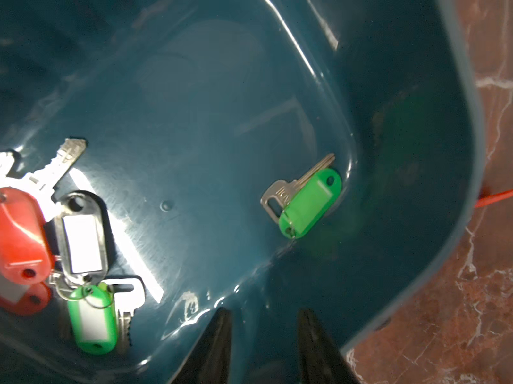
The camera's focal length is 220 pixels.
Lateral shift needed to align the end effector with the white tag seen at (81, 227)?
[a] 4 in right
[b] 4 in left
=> [b]
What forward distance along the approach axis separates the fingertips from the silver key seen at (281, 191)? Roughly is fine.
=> 2 in
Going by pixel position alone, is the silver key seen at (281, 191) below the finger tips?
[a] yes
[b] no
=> [b]
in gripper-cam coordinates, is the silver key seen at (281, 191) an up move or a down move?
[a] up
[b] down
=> [a]
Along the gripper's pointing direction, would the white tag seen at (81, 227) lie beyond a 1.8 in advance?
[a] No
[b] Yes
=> [a]
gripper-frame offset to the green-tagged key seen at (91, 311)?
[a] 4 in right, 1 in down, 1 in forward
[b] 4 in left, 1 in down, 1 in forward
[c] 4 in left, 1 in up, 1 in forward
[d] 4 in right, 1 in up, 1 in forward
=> [b]
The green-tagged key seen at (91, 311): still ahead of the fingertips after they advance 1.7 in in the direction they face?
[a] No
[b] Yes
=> [a]
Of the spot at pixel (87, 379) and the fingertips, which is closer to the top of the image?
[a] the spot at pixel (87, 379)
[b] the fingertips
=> [b]
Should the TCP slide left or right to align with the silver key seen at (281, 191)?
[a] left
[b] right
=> [b]
